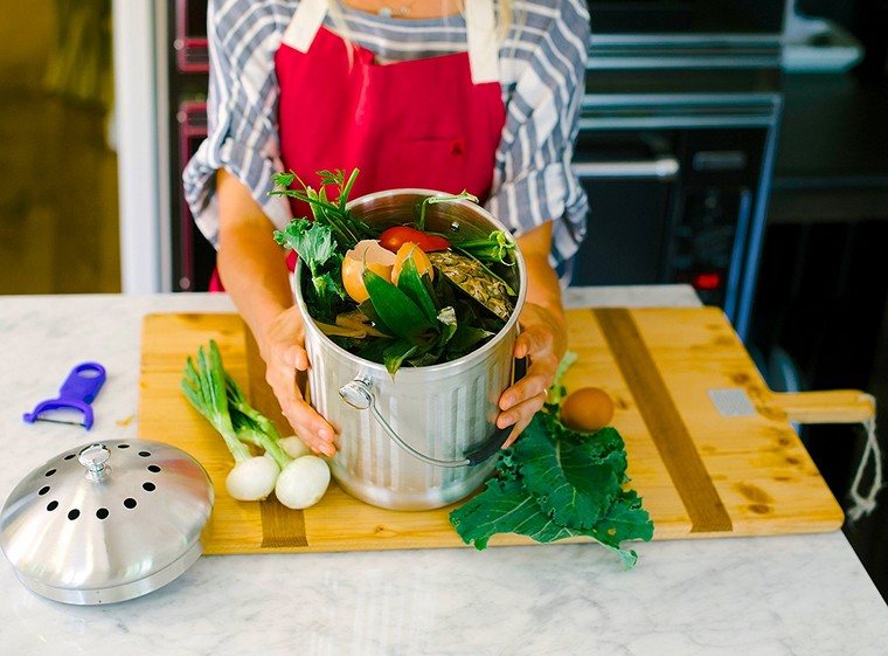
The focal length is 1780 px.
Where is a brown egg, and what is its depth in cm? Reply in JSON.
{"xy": [587, 409], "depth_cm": 172.5}
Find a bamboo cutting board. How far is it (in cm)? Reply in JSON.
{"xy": [659, 419], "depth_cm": 179.4}
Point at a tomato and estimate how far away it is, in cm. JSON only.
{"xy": [413, 236], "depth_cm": 158.0}
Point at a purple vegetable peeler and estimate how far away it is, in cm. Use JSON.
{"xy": [74, 395], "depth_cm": 177.1}
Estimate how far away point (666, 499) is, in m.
1.678
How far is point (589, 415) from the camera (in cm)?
172.6
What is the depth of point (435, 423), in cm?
155.5
